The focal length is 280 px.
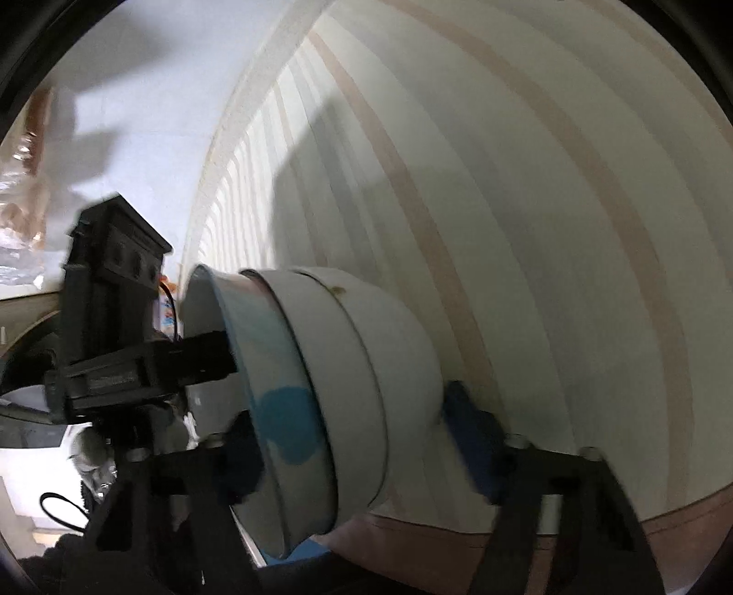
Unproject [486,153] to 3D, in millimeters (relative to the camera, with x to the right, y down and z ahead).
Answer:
(52, -68, 99)

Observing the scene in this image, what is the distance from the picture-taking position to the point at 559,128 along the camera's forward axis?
0.07 m

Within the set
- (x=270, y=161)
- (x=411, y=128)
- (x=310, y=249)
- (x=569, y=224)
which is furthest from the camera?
(x=270, y=161)

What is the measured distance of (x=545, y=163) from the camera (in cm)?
8.2

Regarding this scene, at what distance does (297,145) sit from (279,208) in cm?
6.0

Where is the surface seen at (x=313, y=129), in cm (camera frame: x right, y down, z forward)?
(-4.2, -14.6, 19.1)

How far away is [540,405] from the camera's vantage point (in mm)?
93

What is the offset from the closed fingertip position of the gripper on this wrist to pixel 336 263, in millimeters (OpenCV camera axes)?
(-19, -68, 52)

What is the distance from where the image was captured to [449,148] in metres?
0.11

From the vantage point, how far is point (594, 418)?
0.247 feet

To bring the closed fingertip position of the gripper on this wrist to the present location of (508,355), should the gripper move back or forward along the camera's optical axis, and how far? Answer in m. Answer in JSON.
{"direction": "back", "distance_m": 0.025}

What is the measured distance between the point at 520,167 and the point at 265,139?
28.1 centimetres

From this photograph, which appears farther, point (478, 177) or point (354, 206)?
point (354, 206)

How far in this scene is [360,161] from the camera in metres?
0.16

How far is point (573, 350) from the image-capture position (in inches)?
3.29

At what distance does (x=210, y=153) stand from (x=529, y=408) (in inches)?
19.20

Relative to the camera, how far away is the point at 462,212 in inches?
4.48

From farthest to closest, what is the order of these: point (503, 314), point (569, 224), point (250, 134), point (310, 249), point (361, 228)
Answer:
point (250, 134) > point (310, 249) > point (361, 228) > point (503, 314) > point (569, 224)

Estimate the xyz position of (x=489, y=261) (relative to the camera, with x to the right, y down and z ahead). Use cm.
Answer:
(5.1, -2.1, 10.7)

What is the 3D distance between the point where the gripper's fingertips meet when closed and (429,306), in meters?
0.05

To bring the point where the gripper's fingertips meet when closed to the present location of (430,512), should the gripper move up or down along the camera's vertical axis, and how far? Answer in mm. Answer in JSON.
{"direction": "down", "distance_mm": 85}

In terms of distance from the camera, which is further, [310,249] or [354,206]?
[310,249]

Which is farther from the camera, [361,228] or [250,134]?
[250,134]

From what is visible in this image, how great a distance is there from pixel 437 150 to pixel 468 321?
3.25 inches

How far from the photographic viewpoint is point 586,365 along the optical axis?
0.260 feet

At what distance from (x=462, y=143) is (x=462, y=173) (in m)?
0.02
